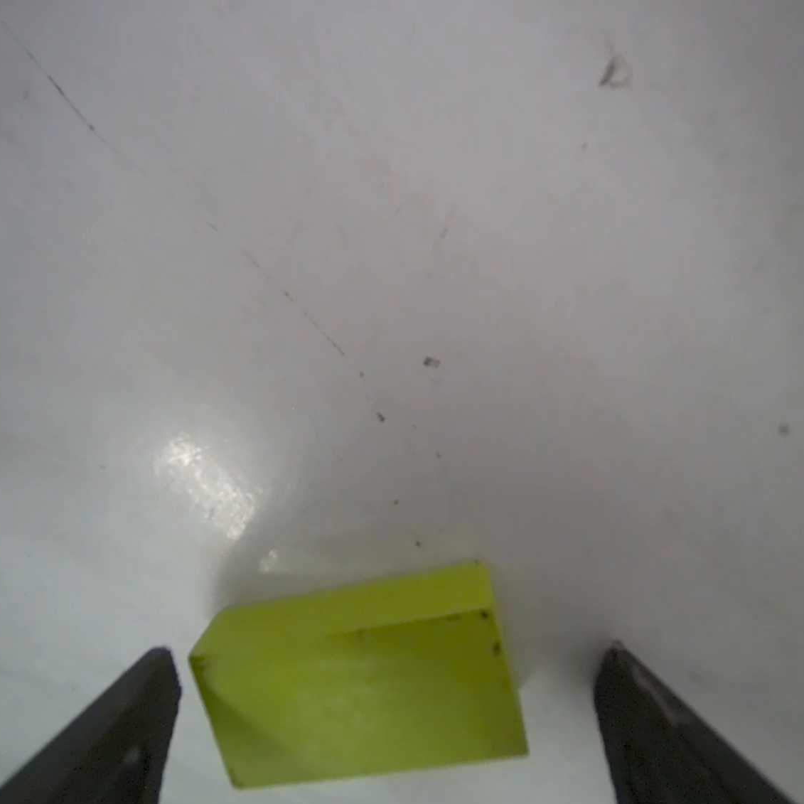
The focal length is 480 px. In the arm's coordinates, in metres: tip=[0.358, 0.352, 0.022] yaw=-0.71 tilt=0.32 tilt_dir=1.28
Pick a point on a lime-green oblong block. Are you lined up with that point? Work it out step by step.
Lime-green oblong block: pixel (358, 680)
Where the gripper would land: (377, 676)
Gap right in the image ≈ -0.003 m
Gap up in the image ≈ 0.003 m
Image right, in the arm's axes = (cos(yaw), sin(yaw)) = (cos(-0.71), sin(-0.71)) = (0.758, -0.652)
Image up, in the arm's axes = (-sin(yaw), cos(yaw)) = (0.652, 0.758)
Move = gap right × image right + gap up × image up = -0.003 × (0.758, -0.652) + 0.003 × (0.652, 0.758) = (0.000, 0.004) m
Target = tip + move = (0.358, 0.352) + (0.000, 0.004) = (0.358, 0.356) m
Distance to move = √(0.000² + 0.004²) = 0.004 m
Lined up (within 0.02 m)? 0.004 < 0.02, so yes
